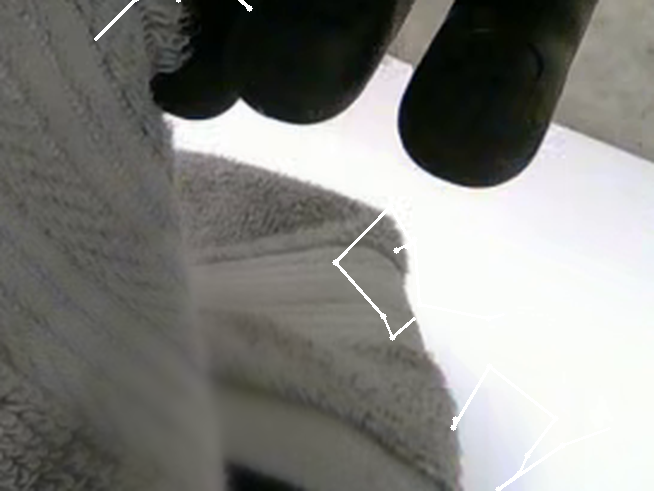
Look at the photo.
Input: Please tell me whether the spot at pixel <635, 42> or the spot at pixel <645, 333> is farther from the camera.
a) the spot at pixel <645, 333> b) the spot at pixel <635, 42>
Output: b
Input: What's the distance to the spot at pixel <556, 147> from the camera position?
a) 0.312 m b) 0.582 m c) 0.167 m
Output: b
